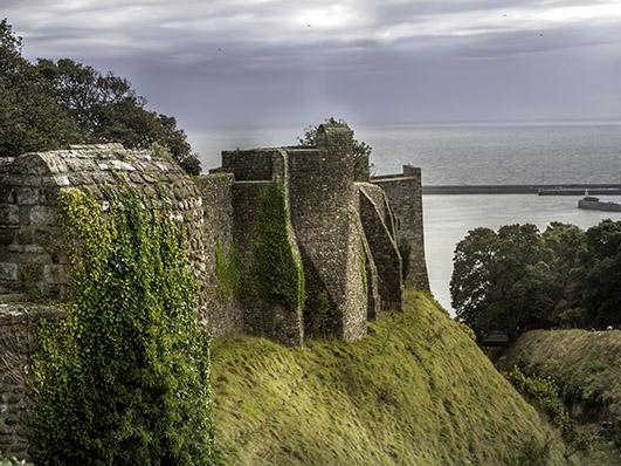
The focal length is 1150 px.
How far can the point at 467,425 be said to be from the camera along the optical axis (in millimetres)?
34713

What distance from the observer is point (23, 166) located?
11169 millimetres

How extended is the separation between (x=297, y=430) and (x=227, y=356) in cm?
273

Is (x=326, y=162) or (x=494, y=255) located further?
(x=494, y=255)

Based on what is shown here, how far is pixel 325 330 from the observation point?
3193 centimetres

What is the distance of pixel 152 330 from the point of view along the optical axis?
1141 cm

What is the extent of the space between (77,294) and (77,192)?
980 mm

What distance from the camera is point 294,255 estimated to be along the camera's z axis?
29869mm

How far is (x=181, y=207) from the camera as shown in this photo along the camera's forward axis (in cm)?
1251

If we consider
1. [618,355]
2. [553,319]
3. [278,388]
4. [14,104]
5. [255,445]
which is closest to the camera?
[255,445]

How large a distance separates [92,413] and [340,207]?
69.9 feet

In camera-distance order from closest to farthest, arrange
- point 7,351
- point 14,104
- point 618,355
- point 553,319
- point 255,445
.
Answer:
1. point 7,351
2. point 255,445
3. point 14,104
4. point 618,355
5. point 553,319

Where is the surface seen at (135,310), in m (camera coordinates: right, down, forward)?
(-1.71, 0.76, 11.25)

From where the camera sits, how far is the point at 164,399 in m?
11.6

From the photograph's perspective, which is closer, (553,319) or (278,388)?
(278,388)

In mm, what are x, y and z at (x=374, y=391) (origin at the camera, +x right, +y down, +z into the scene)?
(1761, 4338, 31477)

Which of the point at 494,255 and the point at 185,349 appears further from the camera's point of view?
the point at 494,255

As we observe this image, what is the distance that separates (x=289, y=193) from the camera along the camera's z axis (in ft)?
101

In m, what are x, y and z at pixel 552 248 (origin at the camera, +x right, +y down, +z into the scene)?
(16.55, 1.08, 78.44)

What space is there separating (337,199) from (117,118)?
3469 cm

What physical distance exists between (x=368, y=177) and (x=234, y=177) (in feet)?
61.2

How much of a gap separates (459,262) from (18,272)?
212 feet

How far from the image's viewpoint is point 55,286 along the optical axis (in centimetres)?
1090
